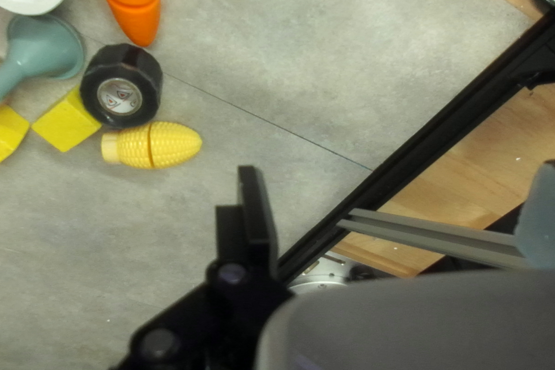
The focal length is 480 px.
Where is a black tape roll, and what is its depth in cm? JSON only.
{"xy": [102, 72], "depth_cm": 32.2}
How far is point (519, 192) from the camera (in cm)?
42.7
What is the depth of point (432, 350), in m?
0.07
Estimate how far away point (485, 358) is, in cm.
6.8
